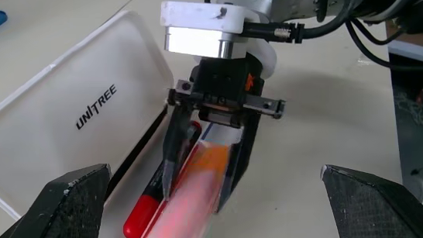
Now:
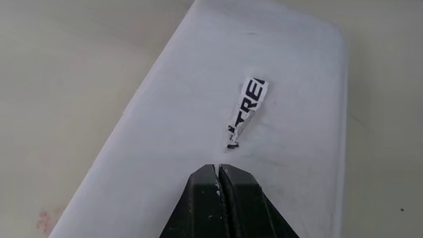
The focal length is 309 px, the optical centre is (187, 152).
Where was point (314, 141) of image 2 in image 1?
[210, 172]
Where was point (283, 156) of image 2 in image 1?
[192, 178]
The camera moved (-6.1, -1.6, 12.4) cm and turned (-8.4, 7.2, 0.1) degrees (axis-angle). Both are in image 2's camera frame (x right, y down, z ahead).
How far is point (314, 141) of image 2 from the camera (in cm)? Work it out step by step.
In image 1: (210, 172)
Lens distortion: small
Without the rotation = (210, 172) rotated by (8.4, -7.2, -0.1) degrees = (171, 127)
Shift in x = 171 - 314 = -143 px
Pixels from centre = 171 - 187 = -16 px
Depth = (focal length * move right - pixels from centre * move ahead) / shift = (309 * (-6.1) - (-16) * 12.4) / (-143) = (-1884.9 - (-198.4)) / (-143) = -1686.5 / (-143) = 11.8 cm
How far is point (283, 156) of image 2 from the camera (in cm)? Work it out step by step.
In image 1: (192, 178)
Lens distortion: small
Without the rotation = (192, 178) rotated by (8.4, -7.2, -0.1) degrees = (153, 133)
Shift in x = 153 - 283 = -130 px
Pixels from centre = 153 - 187 = -34 px
Depth = (focal length * move right - pixels from centre * move ahead) / shift = (309 * (-6.1) - (-34) * 12.4) / (-130) = (-1884.9 - (-421.6)) / (-130) = -1463.3 / (-130) = 11.3 cm
